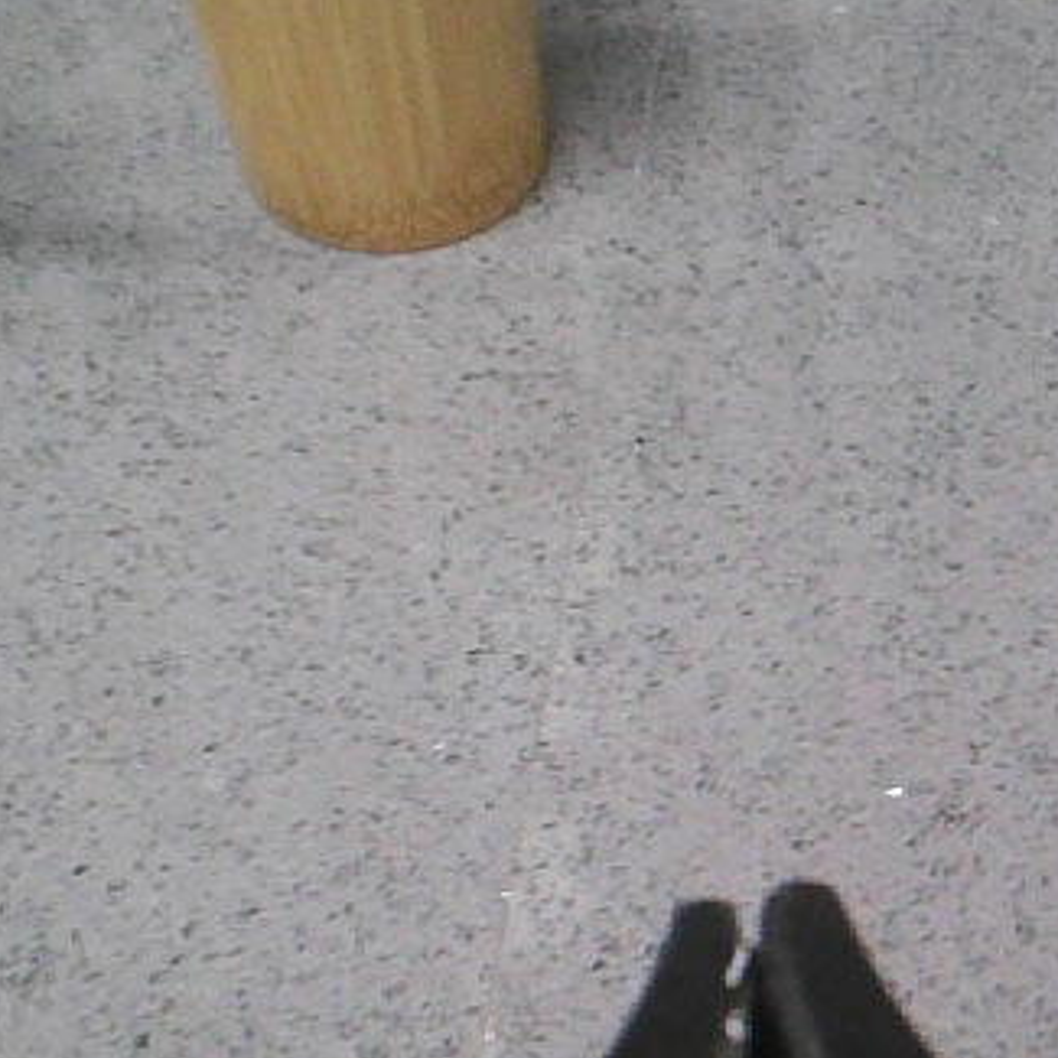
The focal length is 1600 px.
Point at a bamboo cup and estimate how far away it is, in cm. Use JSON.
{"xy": [356, 30], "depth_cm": 34.1}
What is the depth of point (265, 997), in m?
0.289
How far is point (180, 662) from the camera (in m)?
0.330
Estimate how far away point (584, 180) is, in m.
0.419
